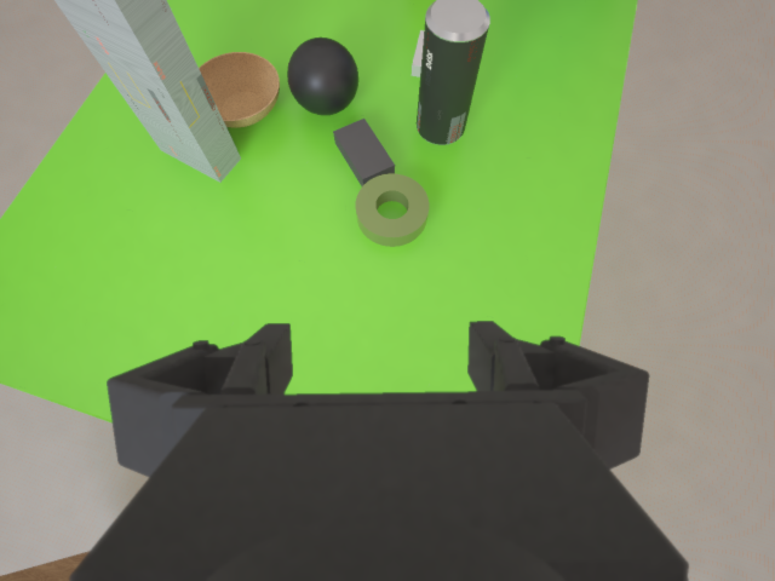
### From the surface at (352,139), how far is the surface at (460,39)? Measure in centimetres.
15

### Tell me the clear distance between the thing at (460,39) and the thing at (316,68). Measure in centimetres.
7

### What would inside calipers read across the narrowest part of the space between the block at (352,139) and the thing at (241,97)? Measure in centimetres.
7

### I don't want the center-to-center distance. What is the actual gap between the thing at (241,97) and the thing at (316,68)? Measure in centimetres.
1

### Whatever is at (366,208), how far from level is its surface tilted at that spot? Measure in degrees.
0

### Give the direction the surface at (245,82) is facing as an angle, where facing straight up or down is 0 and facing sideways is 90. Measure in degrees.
41

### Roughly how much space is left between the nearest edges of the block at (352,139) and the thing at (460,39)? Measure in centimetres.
5

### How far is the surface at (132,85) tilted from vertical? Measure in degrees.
0

